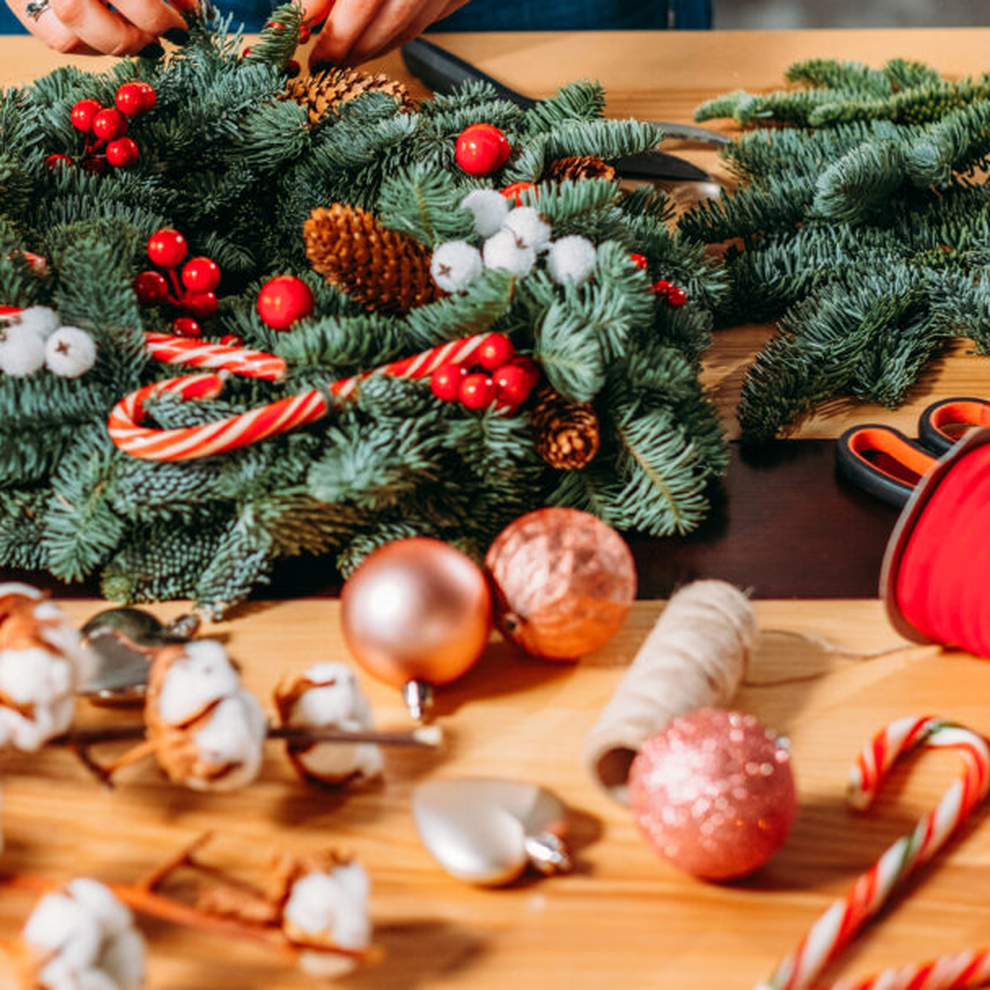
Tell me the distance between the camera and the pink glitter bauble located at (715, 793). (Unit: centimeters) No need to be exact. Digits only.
82
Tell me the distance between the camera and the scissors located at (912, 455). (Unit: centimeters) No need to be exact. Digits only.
100
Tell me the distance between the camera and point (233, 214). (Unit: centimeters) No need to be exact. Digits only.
109
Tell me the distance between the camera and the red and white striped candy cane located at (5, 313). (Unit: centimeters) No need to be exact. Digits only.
97
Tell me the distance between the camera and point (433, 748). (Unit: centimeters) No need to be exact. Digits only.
90
